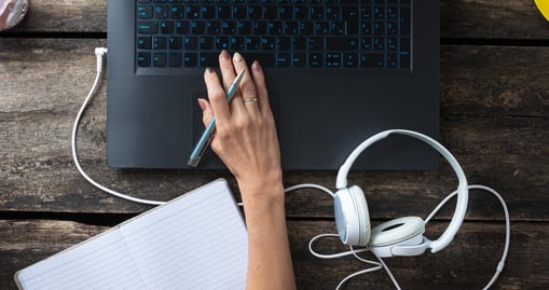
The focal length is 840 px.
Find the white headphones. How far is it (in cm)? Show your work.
Location: (397, 228)
Edge pixels: (334, 213), (466, 207)
Apparent span = sqrt((466 - 334)^2 + (213 - 207)^2) = 132 px
True span ≈ 14.7 cm
Distance from the camera = focal length * true span / apparent span = 840 * 14.7 / 132 = 93.5 cm
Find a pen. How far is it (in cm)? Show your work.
Location: (213, 125)
Edge pixels: (190, 165), (243, 69)
Apparent span = sqrt((243 - 190)^2 + (165 - 69)^2) = 110 px
True span ≈ 12.7 cm
Distance from the camera = focal length * true span / apparent span = 840 * 12.7 / 110 = 97.0 cm
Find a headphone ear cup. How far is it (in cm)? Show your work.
Location: (352, 216)
Edge pixels: (347, 188), (356, 245)
Apparent span = sqrt((356 - 347)^2 + (245 - 188)^2) = 58 px
True span ≈ 6.4 cm
Distance from the camera = focal length * true span / apparent span = 840 * 6.4 / 58 = 92.7 cm
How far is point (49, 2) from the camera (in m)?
1.013
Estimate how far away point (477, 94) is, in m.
1.023
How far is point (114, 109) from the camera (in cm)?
97.2
